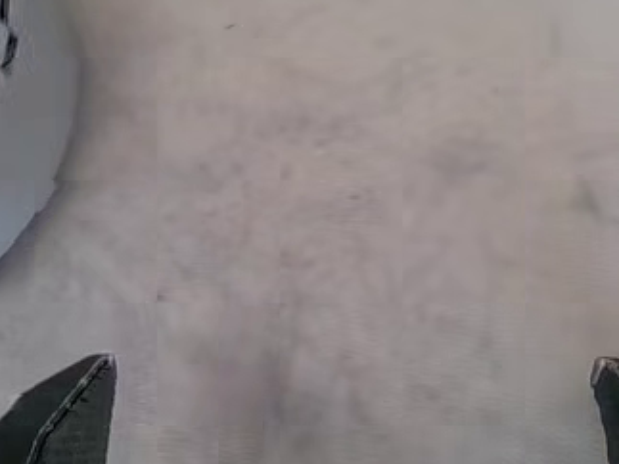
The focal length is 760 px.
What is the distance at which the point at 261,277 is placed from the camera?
139 mm

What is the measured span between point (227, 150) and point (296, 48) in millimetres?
26

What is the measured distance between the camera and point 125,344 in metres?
0.140

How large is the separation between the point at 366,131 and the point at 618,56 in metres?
0.048

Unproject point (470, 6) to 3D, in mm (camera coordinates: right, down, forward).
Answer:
(32, -45, 155)

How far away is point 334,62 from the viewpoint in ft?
0.509

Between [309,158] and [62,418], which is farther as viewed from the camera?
[309,158]

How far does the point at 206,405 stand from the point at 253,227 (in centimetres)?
3.5

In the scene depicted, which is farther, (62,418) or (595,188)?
(595,188)

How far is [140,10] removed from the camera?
170mm

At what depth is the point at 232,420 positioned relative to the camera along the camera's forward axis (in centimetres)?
12.9

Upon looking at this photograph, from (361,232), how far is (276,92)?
0.036m

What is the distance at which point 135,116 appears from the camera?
159 millimetres

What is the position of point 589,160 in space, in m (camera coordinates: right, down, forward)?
(0.049, -0.013, 0.137)

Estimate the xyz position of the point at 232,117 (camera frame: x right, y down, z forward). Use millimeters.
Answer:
(-16, -23, 154)

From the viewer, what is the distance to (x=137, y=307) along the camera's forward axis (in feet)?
0.467

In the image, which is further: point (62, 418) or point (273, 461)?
point (273, 461)

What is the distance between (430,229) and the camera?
5.38 inches

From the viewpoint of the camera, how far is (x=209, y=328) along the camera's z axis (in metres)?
0.138

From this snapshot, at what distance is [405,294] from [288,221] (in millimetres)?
26
